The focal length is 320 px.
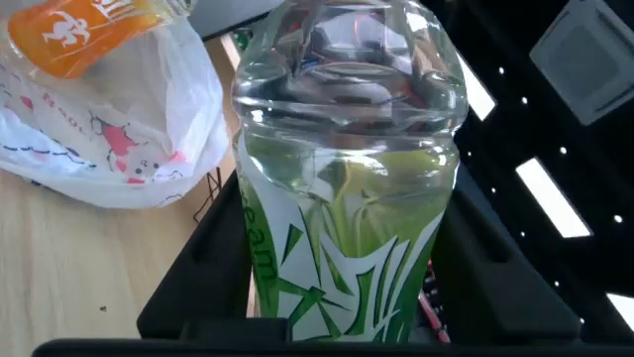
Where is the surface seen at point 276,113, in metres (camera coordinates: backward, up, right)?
(-0.082, 0.016, -0.009)

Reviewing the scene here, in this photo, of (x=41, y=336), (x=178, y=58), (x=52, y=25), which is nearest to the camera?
(x=41, y=336)

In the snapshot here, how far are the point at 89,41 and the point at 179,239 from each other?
0.251 metres

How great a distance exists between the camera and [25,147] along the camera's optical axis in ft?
0.787

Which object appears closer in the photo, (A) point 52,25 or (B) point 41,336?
(B) point 41,336

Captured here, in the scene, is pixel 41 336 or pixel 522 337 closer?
pixel 522 337

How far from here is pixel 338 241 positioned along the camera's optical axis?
0.083m

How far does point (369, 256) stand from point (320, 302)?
2.0 centimetres

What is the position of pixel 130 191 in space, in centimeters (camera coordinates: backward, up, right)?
(-30.2, -1.4, -17.0)

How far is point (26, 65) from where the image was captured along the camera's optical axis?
12.14 inches

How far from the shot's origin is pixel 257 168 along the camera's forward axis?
84mm

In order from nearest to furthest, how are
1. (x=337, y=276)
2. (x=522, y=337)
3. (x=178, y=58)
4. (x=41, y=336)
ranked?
1. (x=522, y=337)
2. (x=337, y=276)
3. (x=41, y=336)
4. (x=178, y=58)

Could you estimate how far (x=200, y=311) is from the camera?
0.068 meters

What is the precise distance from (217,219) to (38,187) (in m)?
0.258

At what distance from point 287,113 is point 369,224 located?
35mm

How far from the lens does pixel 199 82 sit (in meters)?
0.434

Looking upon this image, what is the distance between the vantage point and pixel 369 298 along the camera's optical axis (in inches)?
3.57

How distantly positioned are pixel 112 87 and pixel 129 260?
0.234 meters

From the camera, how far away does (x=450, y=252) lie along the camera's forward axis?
0.094m

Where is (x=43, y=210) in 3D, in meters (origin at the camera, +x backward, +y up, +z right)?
(-0.260, -0.027, -0.216)

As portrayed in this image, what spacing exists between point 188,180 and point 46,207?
12.8 cm

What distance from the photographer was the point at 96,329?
25.3cm

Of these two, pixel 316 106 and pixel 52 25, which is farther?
pixel 52 25
